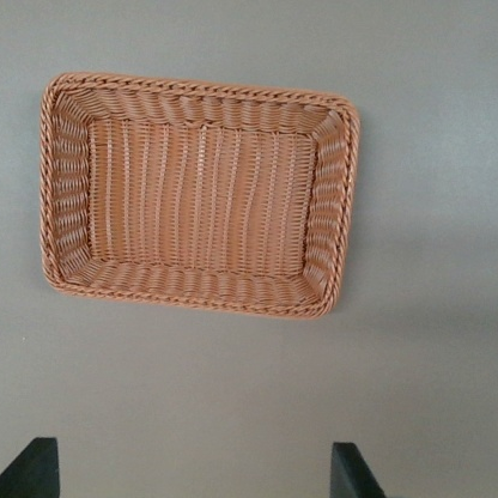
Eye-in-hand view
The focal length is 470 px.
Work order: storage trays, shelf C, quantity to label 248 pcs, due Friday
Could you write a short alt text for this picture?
A rectangular brown woven basket sits on a plain gray surface, seen from above.
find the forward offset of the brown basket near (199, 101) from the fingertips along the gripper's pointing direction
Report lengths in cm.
About 36.3 centimeters, forward only.
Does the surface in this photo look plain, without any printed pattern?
Yes, it looks plain.
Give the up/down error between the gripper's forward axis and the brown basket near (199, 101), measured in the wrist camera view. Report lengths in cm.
Moving 24.0 centimeters up aligns it.
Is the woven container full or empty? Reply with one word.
Empty
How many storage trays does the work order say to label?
248 pcs
